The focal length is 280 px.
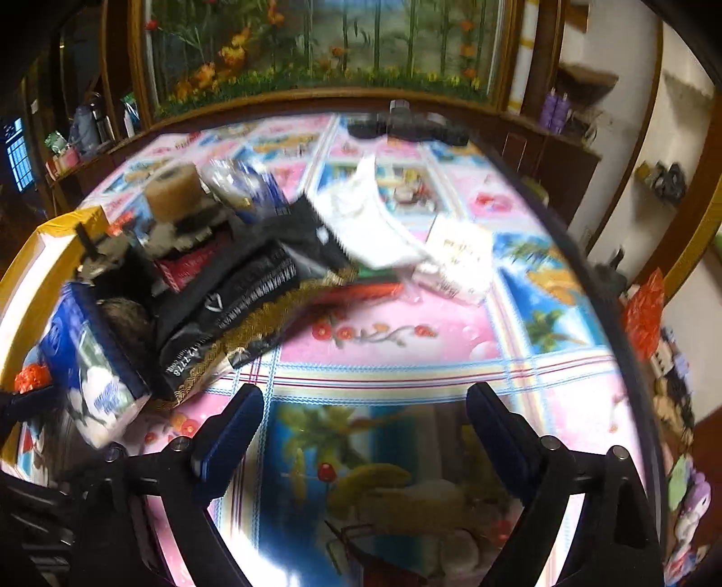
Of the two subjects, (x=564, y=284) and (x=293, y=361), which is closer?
(x=293, y=361)

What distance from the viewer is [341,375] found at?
5.62 inches

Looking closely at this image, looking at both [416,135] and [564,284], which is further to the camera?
[416,135]

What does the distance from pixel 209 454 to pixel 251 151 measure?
43.0 cm

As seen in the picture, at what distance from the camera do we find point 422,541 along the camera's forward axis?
90 mm

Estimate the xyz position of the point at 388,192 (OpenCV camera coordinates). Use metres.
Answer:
(0.023, -0.118, 0.263)

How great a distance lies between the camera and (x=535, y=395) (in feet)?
0.43

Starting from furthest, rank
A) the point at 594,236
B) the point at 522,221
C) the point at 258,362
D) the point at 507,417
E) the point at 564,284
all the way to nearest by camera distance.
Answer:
the point at 594,236 > the point at 522,221 > the point at 564,284 > the point at 258,362 > the point at 507,417

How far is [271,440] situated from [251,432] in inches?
1.25

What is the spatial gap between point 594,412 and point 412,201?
0.24m

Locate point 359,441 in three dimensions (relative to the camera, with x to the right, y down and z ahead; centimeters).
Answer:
(-0.3, 6.2, 12.1)

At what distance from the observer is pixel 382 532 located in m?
0.09

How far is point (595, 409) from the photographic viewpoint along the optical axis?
0.12 meters

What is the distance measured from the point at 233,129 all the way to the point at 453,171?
0.48 meters

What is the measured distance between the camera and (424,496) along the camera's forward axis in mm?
104

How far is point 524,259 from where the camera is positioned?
204 millimetres

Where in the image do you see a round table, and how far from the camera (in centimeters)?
(451, 343), 15.4 centimeters

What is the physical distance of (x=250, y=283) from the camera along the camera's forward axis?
0.12m
